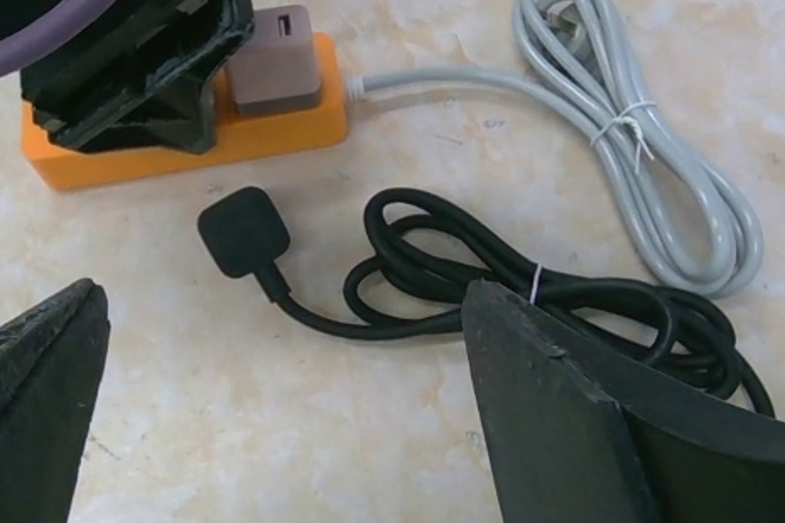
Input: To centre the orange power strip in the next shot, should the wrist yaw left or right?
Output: left
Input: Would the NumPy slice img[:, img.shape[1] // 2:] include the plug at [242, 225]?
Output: no
